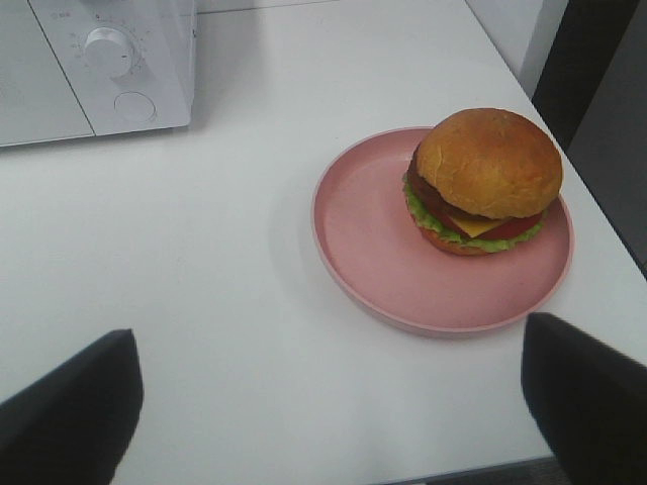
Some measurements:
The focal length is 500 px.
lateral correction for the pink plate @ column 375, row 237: right
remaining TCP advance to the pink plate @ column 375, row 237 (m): 0.289
